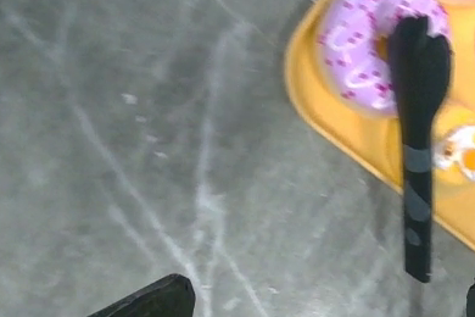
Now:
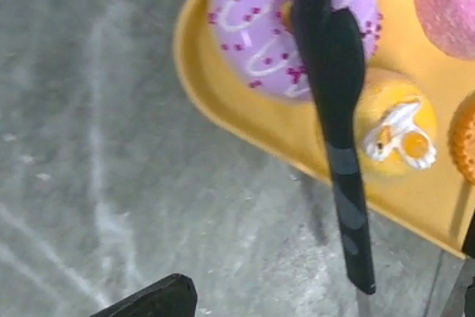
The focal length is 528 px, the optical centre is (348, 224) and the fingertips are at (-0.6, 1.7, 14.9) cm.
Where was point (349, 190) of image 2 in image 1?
[419, 186]
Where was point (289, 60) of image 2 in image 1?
[380, 78]
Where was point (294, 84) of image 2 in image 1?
[381, 98]
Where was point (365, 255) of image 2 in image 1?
[426, 246]
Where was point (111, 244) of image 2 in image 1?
[205, 220]
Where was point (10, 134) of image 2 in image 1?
[141, 117]
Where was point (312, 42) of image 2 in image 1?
[407, 60]
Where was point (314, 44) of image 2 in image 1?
[410, 62]
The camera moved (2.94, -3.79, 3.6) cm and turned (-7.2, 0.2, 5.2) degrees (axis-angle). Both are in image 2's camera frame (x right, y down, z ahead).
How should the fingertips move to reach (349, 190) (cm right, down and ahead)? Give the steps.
Same point in image 1: (419, 186)
Lens distortion: small
Corrected for the turn = (419, 186) rotated by (7.2, -0.2, -5.2) degrees = (412, 112)
Disparity in y = 112 - 190 = -78 px
Pixels from centre = 112 - 224 = -112 px
Depth = (focal length × move down - pixels from centre × move ahead) / disparity = (528 × (-3.79) - (-112) × 3.6) / (-78) = (-2001.12 - (-403.2)) / (-78) = -1597.92 / (-78) = 20.5 cm
Right of the camera = (x - centre x) × depth / focal length = (349 - 348) × 20.5 / 528 = 0.0 cm
Down from the camera = (y - centre y) × depth / focal length = (190 - 224) × 20.5 / 528 = -1.3 cm
Offset = (right, down, depth) - fingertips = (0.0, -1.3, 20.5) - (-0.6, 1.7, 14.9) = (0.6, -3.0, 5.6) cm
If I closed now, would that point be between the fingertips? no
